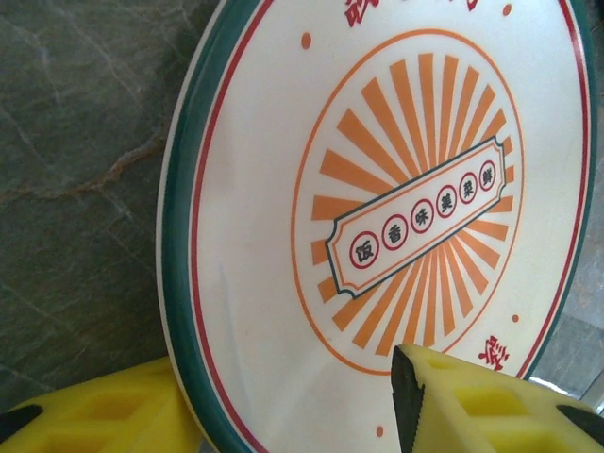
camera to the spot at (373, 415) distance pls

11.9 cm

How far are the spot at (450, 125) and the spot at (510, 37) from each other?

3.6 cm

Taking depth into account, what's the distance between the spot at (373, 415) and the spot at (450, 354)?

4.3 cm

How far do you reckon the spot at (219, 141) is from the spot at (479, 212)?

10.7 cm

